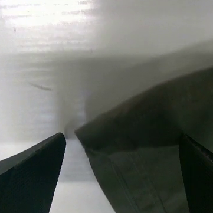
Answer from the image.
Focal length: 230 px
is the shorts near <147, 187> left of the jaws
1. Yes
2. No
2
